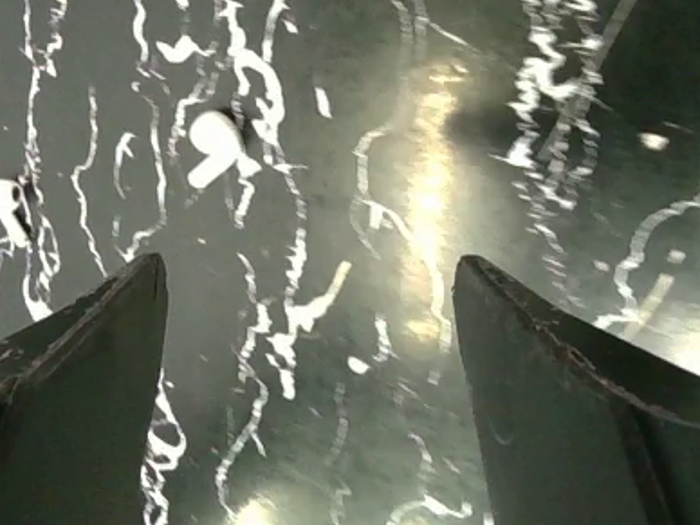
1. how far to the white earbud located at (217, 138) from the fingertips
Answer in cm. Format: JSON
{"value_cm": 11.5}
